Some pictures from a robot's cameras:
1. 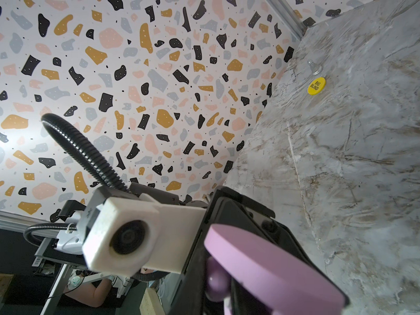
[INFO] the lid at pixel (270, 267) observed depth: 5.5 centimetres
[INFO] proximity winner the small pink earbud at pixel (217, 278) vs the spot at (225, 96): the small pink earbud at pixel (217, 278)
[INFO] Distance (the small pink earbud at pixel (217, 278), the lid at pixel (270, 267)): 3.2 centimetres
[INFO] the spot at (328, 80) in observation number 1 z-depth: 46.3 centimetres
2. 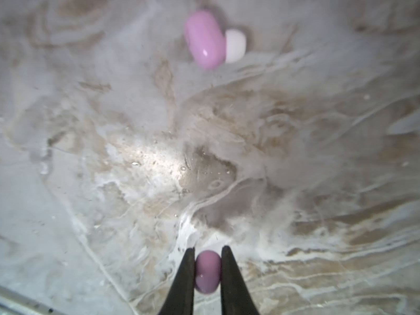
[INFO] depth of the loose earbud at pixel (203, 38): 7.2 centimetres
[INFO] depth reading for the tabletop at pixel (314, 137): 9.2 centimetres
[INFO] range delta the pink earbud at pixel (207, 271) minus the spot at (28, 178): -3.8 centimetres
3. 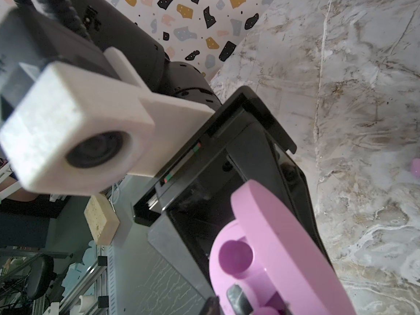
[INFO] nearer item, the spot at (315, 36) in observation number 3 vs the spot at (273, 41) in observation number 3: the spot at (315, 36) in observation number 3
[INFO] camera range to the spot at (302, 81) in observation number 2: 8.5 centimetres
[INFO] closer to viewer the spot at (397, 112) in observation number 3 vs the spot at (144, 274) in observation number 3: the spot at (397, 112) in observation number 3
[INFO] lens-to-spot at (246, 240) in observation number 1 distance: 7.2 centimetres
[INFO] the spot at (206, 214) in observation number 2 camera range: 11.3 centimetres
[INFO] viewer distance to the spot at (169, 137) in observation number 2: 10.0 centimetres
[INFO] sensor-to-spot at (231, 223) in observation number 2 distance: 11.3 centimetres
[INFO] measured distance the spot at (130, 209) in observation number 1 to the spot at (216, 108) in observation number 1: 63.3 centimetres
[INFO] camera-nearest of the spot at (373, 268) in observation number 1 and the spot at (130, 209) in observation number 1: the spot at (130, 209) in observation number 1
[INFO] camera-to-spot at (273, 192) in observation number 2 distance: 10.4 centimetres
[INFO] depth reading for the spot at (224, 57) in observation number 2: 7.7 centimetres
